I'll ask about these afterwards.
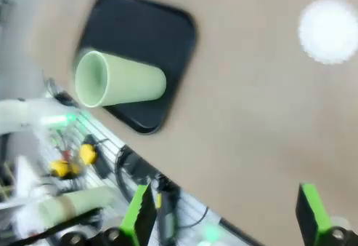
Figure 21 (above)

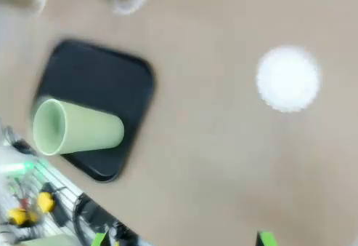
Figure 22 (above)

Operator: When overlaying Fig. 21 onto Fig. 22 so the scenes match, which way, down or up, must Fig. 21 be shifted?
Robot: down
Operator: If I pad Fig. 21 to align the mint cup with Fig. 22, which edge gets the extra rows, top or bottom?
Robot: top
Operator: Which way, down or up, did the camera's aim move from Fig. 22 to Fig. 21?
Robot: down
